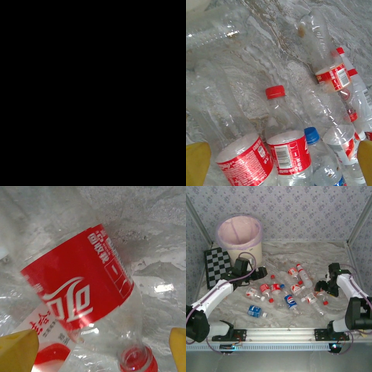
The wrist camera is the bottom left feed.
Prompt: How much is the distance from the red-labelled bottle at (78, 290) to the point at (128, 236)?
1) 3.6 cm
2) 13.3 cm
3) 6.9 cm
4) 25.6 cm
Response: 3)

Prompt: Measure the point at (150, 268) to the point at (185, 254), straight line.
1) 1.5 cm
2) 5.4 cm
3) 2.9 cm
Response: 3)

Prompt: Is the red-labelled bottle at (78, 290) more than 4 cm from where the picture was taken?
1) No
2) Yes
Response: 2)

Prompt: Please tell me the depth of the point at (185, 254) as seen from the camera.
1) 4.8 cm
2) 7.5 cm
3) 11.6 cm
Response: 3)

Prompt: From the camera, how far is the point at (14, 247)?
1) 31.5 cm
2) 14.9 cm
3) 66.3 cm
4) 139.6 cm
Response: 2)

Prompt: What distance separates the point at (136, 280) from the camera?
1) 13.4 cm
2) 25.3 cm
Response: 1)

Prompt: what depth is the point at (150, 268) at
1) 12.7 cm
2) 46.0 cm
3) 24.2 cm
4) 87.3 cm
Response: 1)

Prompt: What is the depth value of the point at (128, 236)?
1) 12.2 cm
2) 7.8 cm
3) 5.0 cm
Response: 1)

